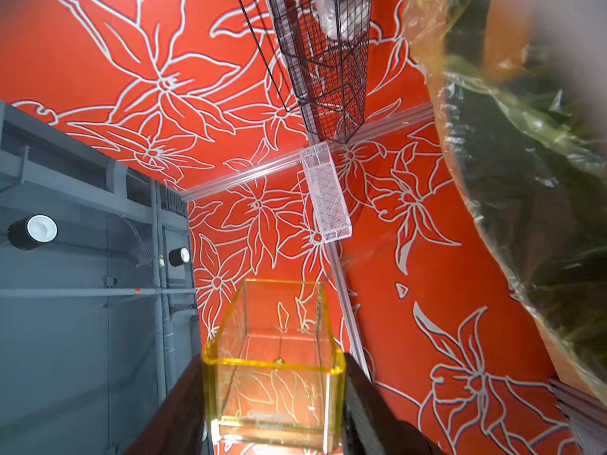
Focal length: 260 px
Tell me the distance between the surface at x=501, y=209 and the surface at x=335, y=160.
about 74.8 centimetres
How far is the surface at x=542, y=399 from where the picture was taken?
about 68.5 centimetres
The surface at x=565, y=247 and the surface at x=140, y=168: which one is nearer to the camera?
the surface at x=565, y=247
